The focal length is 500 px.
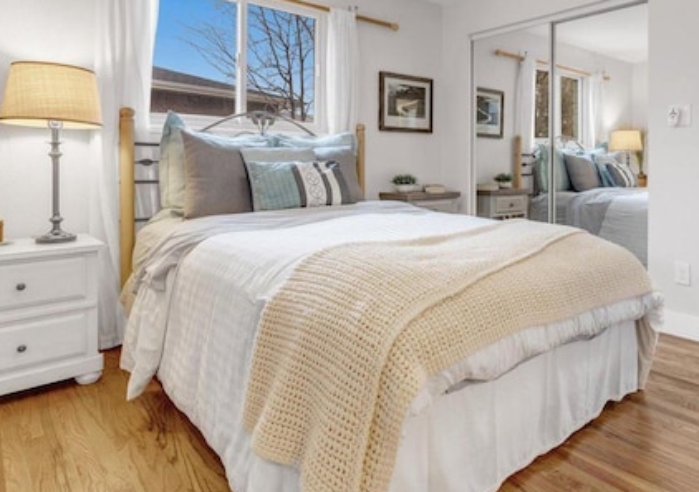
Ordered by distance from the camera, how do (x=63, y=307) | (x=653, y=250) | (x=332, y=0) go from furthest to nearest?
(x=332, y=0), (x=653, y=250), (x=63, y=307)

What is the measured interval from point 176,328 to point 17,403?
84 centimetres

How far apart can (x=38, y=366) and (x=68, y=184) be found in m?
0.95

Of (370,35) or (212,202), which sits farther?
(370,35)

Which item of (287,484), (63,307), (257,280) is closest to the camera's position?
(287,484)

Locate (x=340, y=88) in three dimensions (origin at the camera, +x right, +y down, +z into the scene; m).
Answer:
(-0.06, -1.16, 3.62)

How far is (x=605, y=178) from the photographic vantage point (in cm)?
337

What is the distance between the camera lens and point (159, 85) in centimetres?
315

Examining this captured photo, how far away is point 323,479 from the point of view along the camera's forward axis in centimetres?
124

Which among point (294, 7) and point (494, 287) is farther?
point (294, 7)

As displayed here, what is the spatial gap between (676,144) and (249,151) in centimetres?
248

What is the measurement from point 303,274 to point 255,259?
1.08 feet

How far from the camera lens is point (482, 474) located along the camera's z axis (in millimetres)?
1543

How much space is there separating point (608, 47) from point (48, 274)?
3.54m

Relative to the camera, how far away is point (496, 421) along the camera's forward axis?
1575 millimetres

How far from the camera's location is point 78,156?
2.87 metres

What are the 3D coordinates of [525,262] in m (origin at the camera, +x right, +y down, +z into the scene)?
(0.59, 0.05, 1.63)

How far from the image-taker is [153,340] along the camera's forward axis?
7.45ft

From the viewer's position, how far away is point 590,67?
11.0ft

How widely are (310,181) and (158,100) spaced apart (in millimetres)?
1130

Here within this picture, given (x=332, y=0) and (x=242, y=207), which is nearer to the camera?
(x=242, y=207)

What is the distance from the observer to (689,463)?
1.65 metres

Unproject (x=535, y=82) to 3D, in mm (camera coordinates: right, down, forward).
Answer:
(1453, -1278, 3675)
